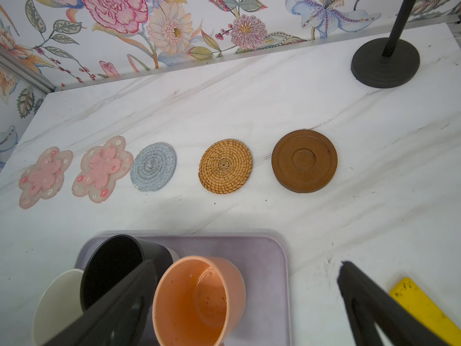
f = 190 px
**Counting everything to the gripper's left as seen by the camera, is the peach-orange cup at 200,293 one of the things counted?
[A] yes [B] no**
A

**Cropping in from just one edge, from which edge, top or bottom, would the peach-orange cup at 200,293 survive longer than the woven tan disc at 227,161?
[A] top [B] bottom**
A

